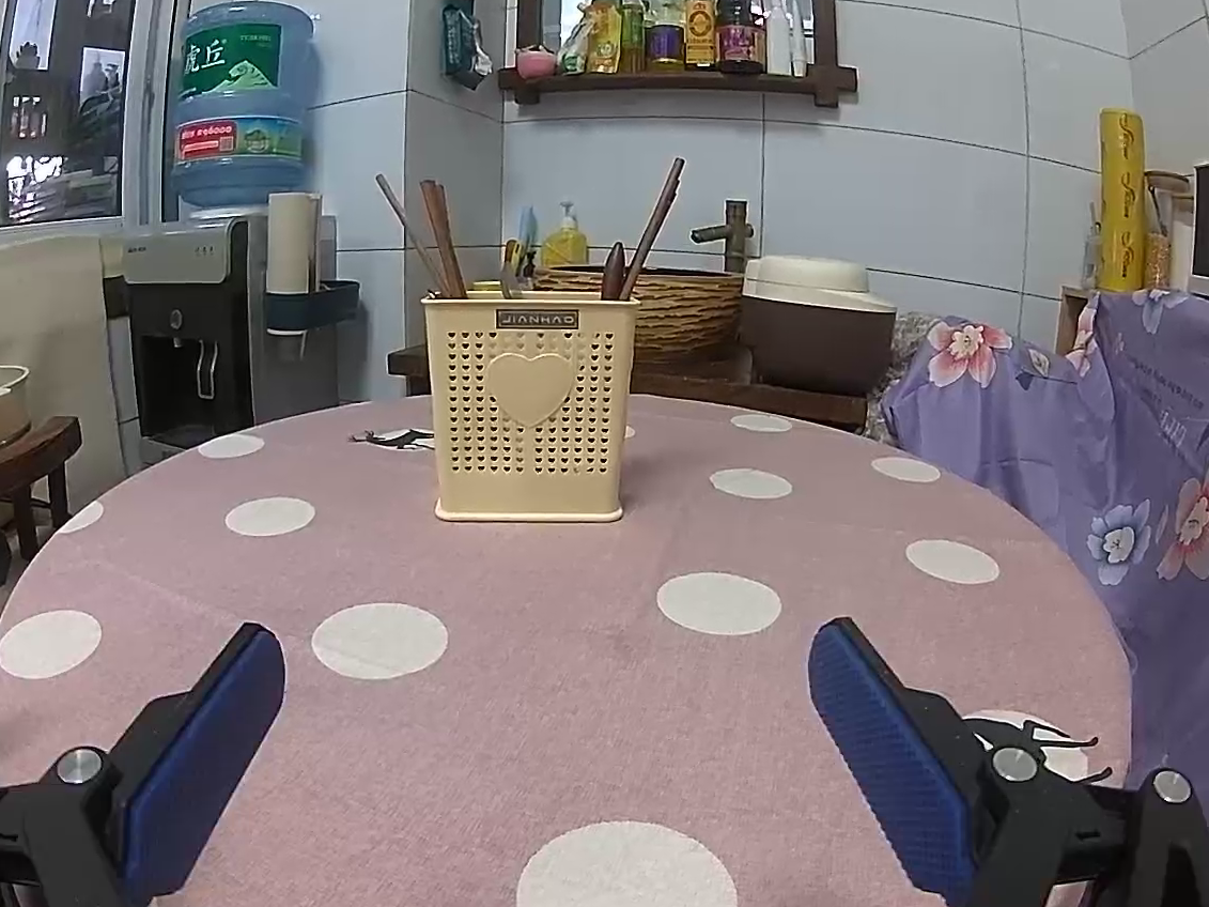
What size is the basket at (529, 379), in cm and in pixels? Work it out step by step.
Real span ≈ 15.8 cm
Edge pixels: (531, 293), (533, 520)
Span in the image = √((533 − 531)² + (520 − 293)²) = 227 px
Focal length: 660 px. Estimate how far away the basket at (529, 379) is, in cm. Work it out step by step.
Distance = focal length × real span ÷ span in the image = 660 × 15.8 ÷ 227 = 45.9 cm
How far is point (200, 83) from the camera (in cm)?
91.0
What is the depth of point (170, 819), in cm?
6.4
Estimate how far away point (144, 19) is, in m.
0.95
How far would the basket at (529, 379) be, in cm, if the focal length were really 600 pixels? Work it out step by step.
Distance = focal length × real span ÷ span in the image = 600 × 15.8 ÷ 227 = 41.8 cm
